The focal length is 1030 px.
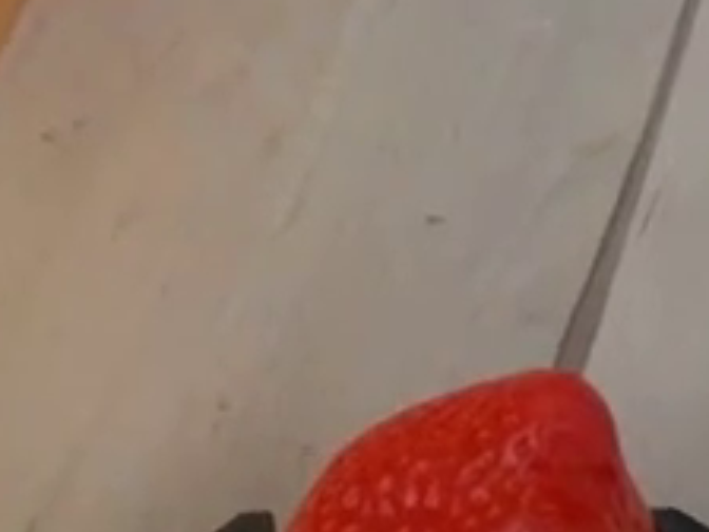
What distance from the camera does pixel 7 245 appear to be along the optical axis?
0.444ft

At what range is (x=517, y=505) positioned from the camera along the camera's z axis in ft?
0.259

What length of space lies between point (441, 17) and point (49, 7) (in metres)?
0.056

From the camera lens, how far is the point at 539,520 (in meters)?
0.078

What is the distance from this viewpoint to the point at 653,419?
0.114m

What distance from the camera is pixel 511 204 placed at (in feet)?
0.420

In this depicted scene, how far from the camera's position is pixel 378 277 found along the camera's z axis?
0.415 ft

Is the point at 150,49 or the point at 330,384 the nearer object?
the point at 330,384

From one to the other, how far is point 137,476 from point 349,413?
2.6cm

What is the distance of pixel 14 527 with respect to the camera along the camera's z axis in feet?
0.392

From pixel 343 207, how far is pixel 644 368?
0.138 ft

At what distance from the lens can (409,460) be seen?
8.5 cm

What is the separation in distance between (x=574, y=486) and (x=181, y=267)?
2.59 inches

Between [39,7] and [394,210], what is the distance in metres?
0.061

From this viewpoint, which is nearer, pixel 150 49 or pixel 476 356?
pixel 476 356

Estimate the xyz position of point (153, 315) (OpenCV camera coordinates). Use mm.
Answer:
(-25, 6, 128)

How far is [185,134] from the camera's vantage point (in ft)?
0.455

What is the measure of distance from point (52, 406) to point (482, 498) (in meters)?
0.066

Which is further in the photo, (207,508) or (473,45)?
(473,45)

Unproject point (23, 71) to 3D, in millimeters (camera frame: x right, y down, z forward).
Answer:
(-46, -27, 146)

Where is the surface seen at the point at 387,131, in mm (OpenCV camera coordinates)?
(4, -17, 134)
